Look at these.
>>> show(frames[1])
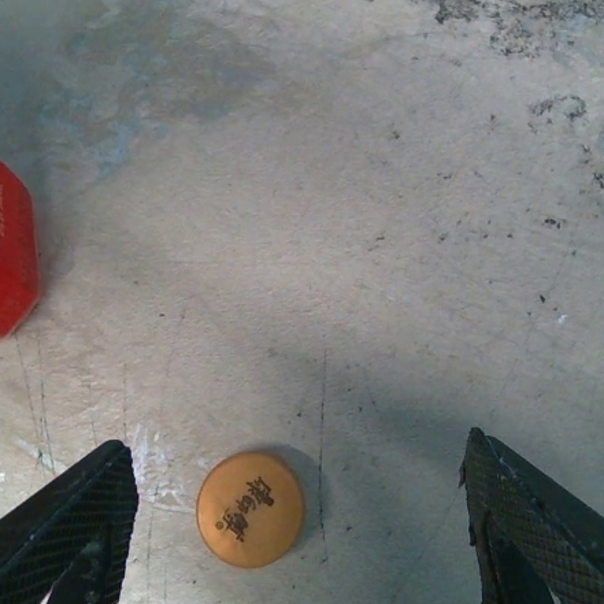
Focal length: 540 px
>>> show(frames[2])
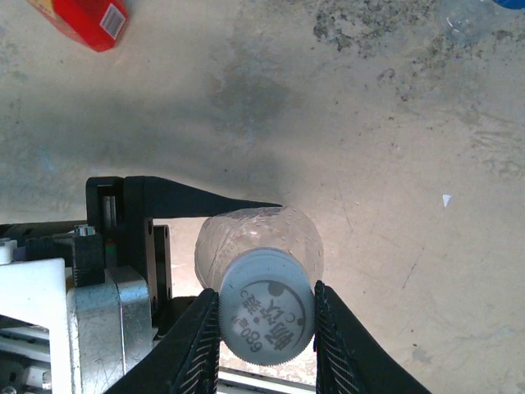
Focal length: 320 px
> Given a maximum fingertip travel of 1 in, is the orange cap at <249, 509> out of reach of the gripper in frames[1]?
Yes.
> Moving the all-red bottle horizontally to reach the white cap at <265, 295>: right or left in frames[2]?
Right.
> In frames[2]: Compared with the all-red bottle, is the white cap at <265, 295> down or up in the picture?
Down.
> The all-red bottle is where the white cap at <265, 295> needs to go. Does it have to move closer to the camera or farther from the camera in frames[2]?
Farther.
